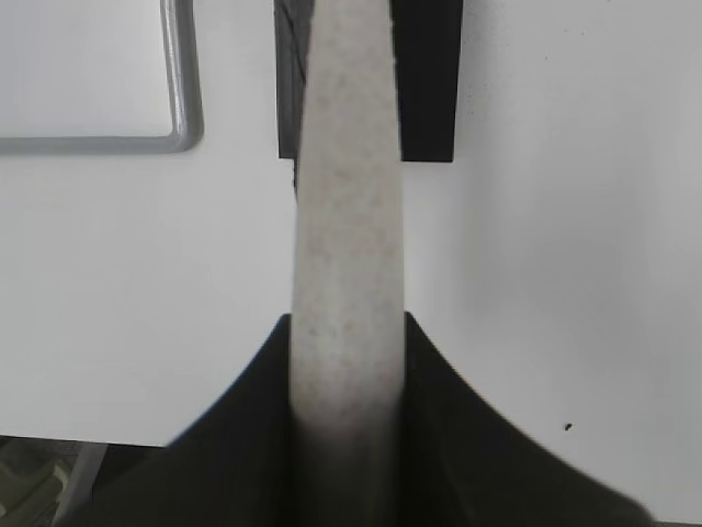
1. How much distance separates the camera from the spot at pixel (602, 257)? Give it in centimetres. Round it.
The camera is 25 cm from the spot at pixel (602, 257).
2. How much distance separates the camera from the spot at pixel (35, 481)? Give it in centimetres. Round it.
The camera is 115 cm from the spot at pixel (35, 481).
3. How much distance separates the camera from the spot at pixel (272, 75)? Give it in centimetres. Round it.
The camera is 23 cm from the spot at pixel (272, 75).
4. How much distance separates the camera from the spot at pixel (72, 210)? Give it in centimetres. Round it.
The camera is 26 cm from the spot at pixel (72, 210).
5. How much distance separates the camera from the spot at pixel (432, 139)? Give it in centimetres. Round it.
The camera is 23 cm from the spot at pixel (432, 139).
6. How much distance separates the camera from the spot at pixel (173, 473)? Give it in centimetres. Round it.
The camera is 6 cm from the spot at pixel (173, 473).
